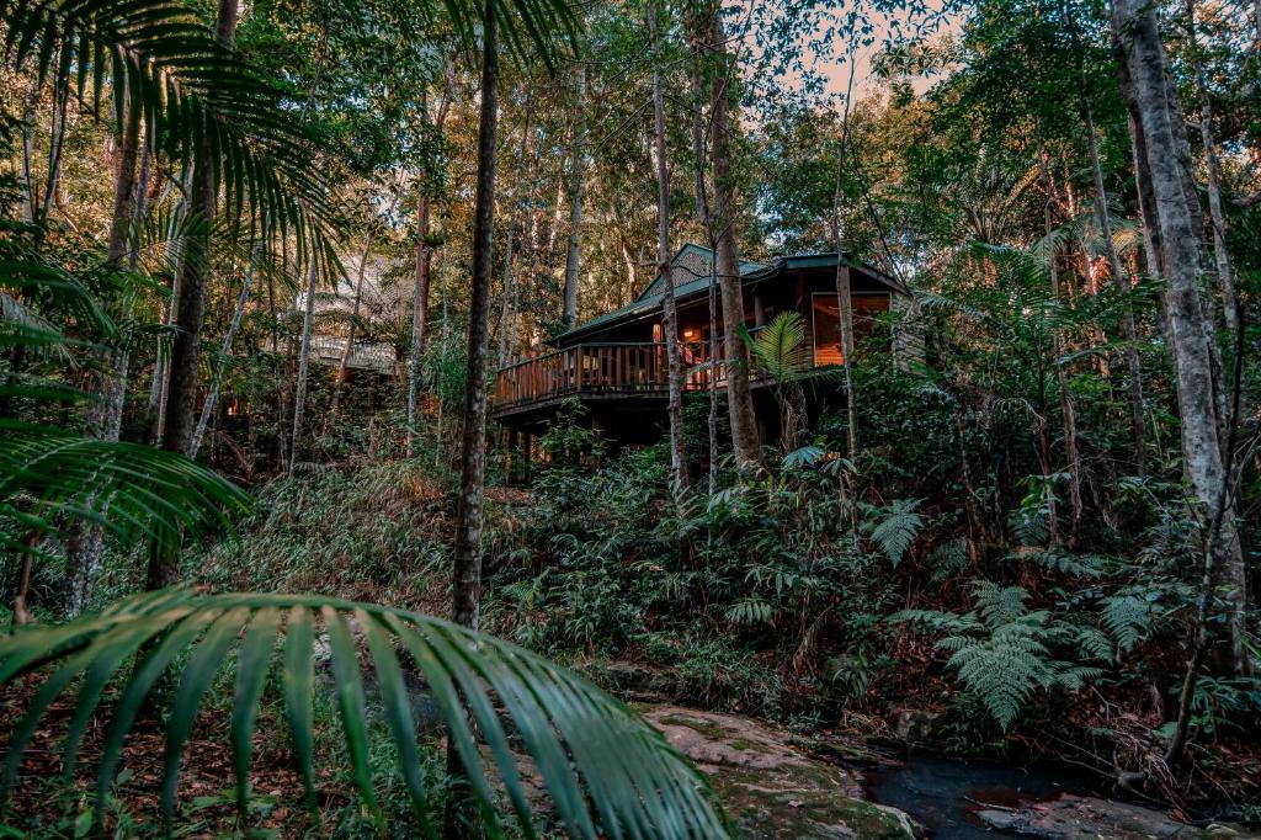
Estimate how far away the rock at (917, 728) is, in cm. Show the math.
Opposite edges: (895, 726), (936, 726)
True size ≈ 29.0 cm
Apparent size = 936 − 895 = 41 px
Focal length ≈ 620 px
Depth = focal length × true size / apparent size = 620 × 29.0 / 41 = 438.5 cm
